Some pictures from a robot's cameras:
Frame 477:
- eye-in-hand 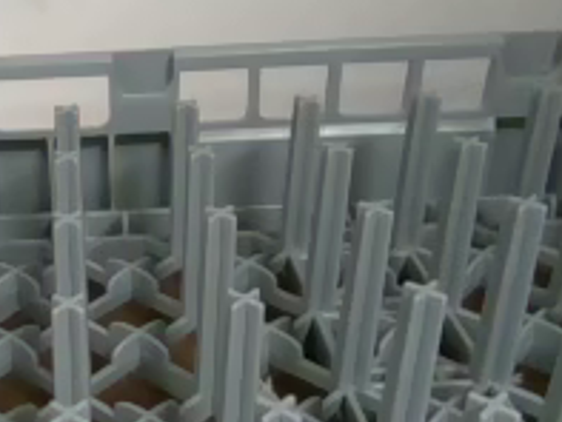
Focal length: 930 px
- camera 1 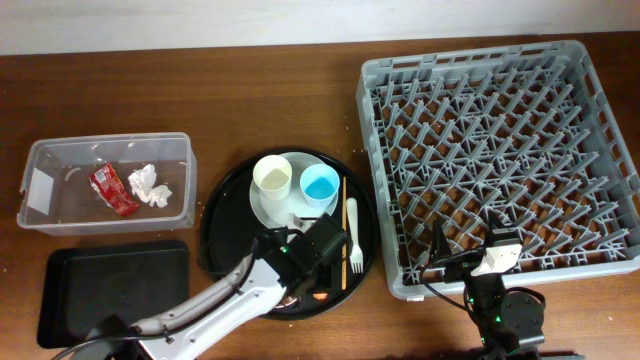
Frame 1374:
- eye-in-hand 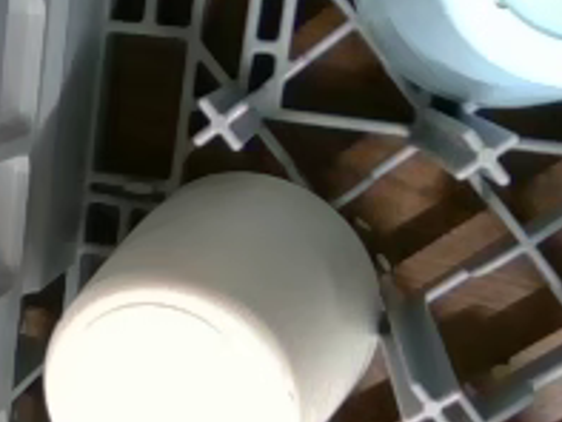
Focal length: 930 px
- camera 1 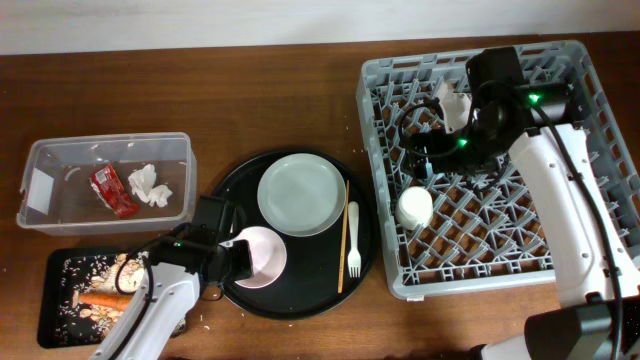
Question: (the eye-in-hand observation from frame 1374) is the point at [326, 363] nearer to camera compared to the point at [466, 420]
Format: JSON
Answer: {"value": true}

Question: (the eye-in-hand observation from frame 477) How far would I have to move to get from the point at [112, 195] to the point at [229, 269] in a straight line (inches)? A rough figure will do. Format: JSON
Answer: {"value_in": 7}

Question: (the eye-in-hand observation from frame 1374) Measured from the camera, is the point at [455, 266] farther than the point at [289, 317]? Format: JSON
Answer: {"value": true}

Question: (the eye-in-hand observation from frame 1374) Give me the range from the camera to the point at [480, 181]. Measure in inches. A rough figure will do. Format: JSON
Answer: {"value_in": 11}

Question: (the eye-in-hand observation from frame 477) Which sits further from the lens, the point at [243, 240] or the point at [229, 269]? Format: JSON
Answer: {"value": "point at [243, 240]"}

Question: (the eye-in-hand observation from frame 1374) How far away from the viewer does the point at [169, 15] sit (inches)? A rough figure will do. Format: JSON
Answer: {"value_in": 11}

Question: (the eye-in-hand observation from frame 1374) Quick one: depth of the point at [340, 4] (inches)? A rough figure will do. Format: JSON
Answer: {"value_in": 10}

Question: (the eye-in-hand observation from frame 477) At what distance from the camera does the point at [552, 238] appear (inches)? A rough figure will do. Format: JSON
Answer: {"value_in": 19}

